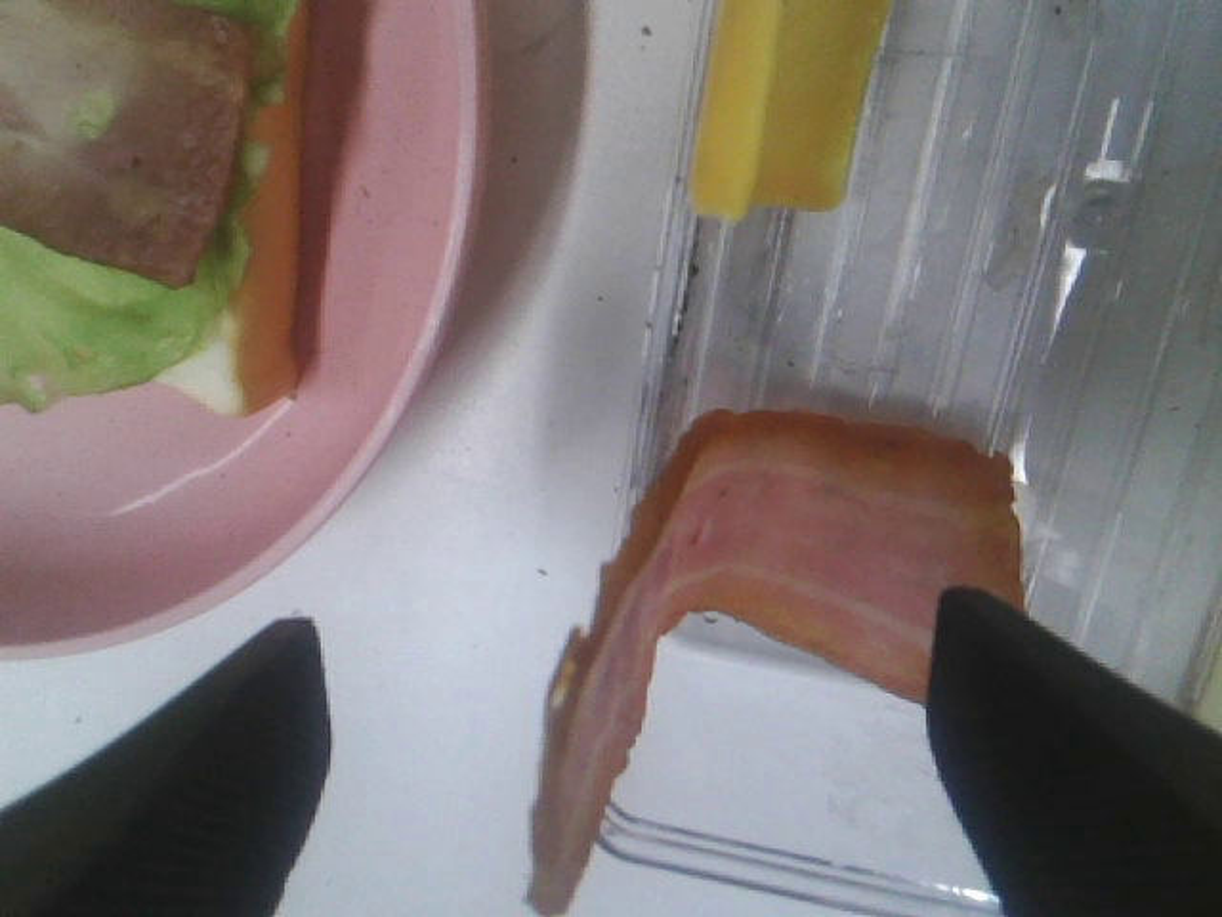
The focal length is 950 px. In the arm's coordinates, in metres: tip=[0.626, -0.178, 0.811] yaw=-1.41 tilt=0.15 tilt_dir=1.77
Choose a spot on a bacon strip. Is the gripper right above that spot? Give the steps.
Bacon strip: pixel (812, 526)
Spot straight below the gripper: (656, 465)
Error right in the image ≈ 0.028 m
Error up in the image ≈ 0.000 m
Image right, in the arm's axes = (cos(yaw), sin(yaw)) = (cos(-1.41), sin(-1.41)) = (0.160, -0.987)
Image up, in the arm's axes = (-sin(yaw), cos(yaw)) = (0.987, 0.160)
Move = error right · image right + error up · image up = 0.028 · (0.160, -0.987) + 0.000 · (0.987, 0.160) = (0.004, -0.028) m
Goal = tip + move = (0.626, -0.178) + (0.004, -0.028) = (0.630, -0.206) m
Length of the move = √(0.004² + (-0.028)²) = 0.028 m
Lined up (within 0.02 m)? 0.028 ≥ 0.02, so no
